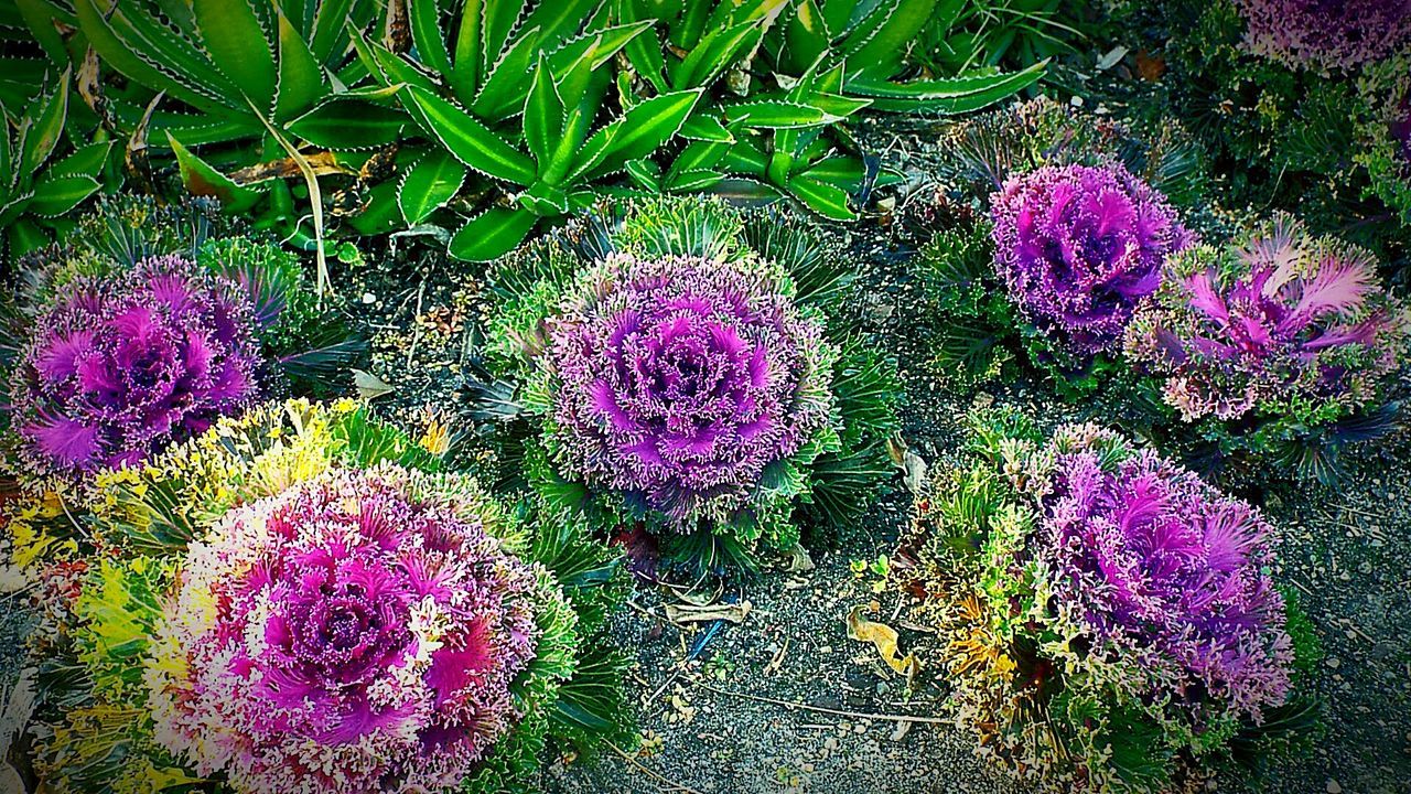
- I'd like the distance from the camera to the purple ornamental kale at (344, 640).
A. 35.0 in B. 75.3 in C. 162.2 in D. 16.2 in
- A. 35.0 in
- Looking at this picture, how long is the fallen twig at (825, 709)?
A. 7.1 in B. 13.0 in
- A. 7.1 in
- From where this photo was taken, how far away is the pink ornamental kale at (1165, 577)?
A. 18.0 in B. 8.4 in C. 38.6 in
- C. 38.6 in
